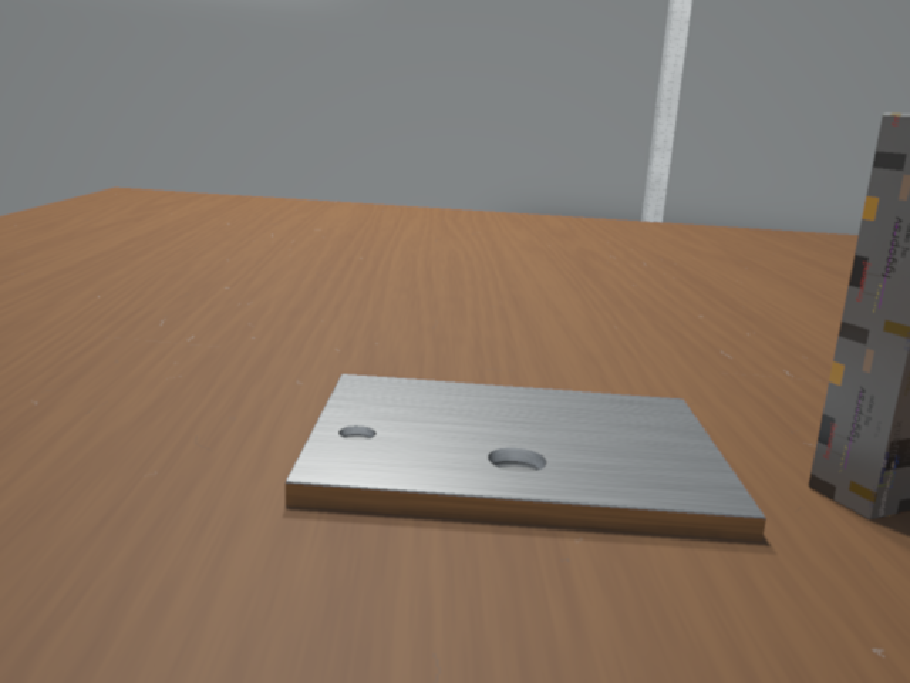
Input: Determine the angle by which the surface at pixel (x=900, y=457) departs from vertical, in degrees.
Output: 0 degrees
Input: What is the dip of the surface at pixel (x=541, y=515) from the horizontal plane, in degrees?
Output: 90 degrees
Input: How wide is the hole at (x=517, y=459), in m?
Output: 0.02 m
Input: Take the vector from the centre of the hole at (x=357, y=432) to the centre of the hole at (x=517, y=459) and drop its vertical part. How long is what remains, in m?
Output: 0.07 m
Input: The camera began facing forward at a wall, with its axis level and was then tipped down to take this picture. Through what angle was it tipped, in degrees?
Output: 16 degrees
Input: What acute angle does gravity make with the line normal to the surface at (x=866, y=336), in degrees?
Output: 90 degrees
